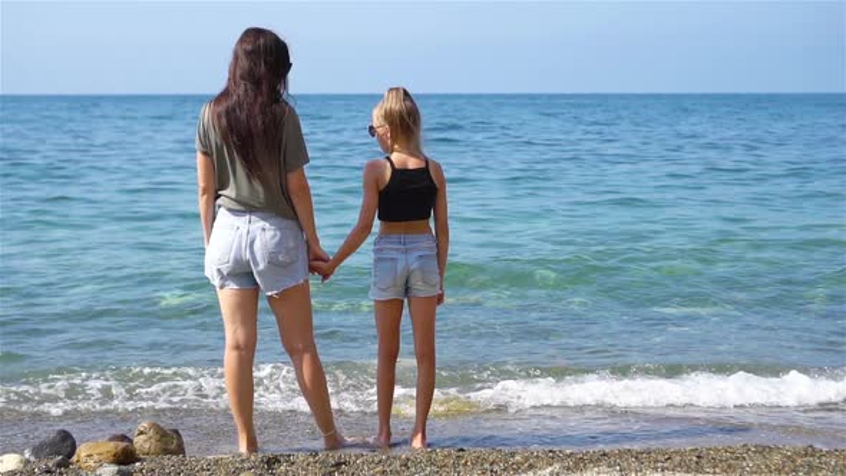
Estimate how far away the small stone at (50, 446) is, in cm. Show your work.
Edges: (29, 458), (71, 433)
Actual span ≈ 25.5 cm
Apparent span = √((71 − 29)² + (458 − 433)²) = 49 px
Focal length ≈ 1050 px
Distance from the camera = focal length × actual span / apparent span = 1050 × 25.5 / 49 = 546.4 cm
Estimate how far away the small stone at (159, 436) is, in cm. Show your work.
Edges: (132, 439), (183, 439)
Actual span ≈ 26.5 cm
Apparent span = 183 − 132 = 51 px
Distance from the camera = focal length × actual span / apparent span = 1050 × 26.5 / 51 = 545.6 cm
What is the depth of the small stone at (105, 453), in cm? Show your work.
Edges: (72, 458), (135, 450)
Actual span ≈ 31.1 cm
Apparent span = √((135 − 72)² + (458 − 450)²) = 64 px
Distance from the camera = focal length × actual span / apparent span = 1050 × 31.1 / 64 = 510.2 cm
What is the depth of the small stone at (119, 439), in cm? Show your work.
Edges: (106, 438), (132, 441)
Actual span ≈ 13.5 cm
Apparent span = √((132 − 106)² + (441 − 438)²) = 26 px
Distance from the camera = focal length × actual span / apparent span = 1050 × 13.5 / 26 = 545.2 cm
